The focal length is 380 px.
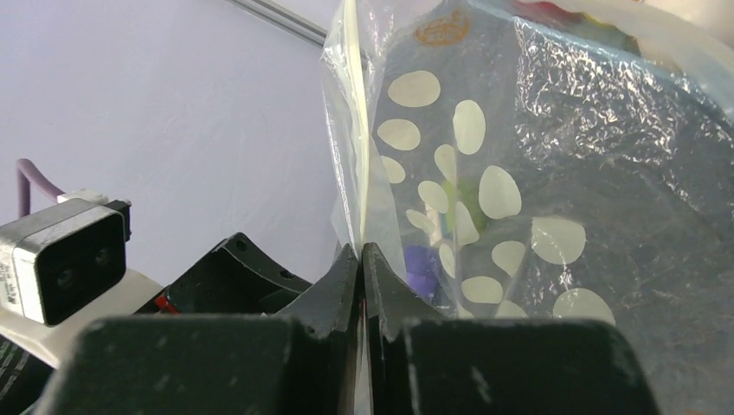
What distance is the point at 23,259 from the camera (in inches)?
5.79

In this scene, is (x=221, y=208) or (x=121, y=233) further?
(x=221, y=208)

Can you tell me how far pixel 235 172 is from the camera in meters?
0.729

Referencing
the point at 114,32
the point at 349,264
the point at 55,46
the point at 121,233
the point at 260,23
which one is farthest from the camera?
the point at 260,23

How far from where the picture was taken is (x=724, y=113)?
0.222 meters

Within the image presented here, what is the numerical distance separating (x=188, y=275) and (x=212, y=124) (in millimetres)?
583

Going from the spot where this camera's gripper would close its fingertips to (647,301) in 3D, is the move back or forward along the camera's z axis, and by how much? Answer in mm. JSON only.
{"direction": "forward", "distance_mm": 80}

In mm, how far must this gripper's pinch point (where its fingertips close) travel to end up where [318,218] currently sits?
651

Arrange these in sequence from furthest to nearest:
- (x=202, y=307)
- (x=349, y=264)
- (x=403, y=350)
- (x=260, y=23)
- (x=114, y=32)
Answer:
(x=260, y=23) → (x=114, y=32) → (x=202, y=307) → (x=349, y=264) → (x=403, y=350)

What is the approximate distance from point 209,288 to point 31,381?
93 mm

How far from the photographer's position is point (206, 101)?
0.718 m

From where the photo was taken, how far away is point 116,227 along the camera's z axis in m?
0.180

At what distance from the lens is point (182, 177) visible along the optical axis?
685 mm

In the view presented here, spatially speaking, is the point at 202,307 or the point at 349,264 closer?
the point at 349,264

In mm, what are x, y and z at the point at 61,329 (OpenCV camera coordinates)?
(-136, 54, 167)

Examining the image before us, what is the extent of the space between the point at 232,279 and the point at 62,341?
8.2 centimetres

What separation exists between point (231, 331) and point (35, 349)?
0.622 feet

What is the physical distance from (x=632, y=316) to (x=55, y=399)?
286 millimetres

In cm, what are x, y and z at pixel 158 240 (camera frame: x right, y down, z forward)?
(-36.4, 5.6, 65.7)

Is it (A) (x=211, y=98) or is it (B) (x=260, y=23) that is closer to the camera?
(A) (x=211, y=98)

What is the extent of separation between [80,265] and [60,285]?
11 millimetres

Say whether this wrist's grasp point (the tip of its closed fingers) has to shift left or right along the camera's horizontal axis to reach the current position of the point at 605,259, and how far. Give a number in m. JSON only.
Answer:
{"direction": "right", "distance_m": 0.169}

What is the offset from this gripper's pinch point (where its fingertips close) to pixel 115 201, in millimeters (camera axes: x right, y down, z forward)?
(-123, -20, 35)

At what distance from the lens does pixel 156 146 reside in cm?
67.2

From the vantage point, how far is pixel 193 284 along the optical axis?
209mm

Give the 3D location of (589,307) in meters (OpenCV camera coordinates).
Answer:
(0.156, 0.069, 0.258)

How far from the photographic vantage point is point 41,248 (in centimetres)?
14.7
